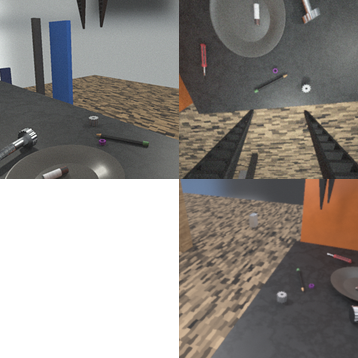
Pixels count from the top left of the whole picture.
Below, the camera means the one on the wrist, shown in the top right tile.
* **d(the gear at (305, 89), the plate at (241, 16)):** 12.1 inches
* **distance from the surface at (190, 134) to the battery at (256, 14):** 88.1 inches
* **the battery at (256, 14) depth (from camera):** 13.1 inches
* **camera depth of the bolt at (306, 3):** 11.6 inches
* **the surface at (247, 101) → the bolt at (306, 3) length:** 14.8 inches
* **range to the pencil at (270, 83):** 16.3 inches
